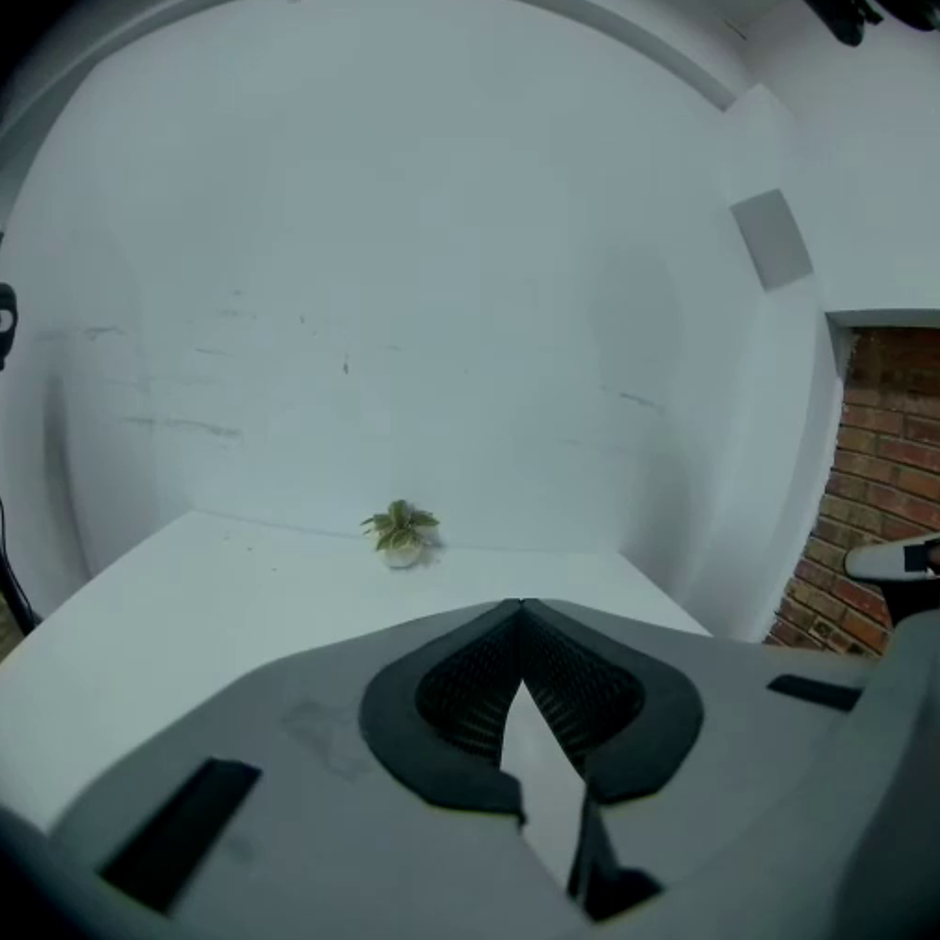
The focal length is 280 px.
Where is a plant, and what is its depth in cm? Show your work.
Location: (400, 528)
Opposite edges: (369, 529), (435, 519)
Span in the image = sqrt((435 - 369)**2 + (529 - 519)**2) = 67 px
True span ~ 8.7 cm
Distance from the camera = focal length * true span / span in the image = 280 * 8.7 / 67 = 36.4 cm
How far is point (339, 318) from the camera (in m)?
0.313
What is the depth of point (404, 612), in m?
0.277
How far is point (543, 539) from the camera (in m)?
0.477
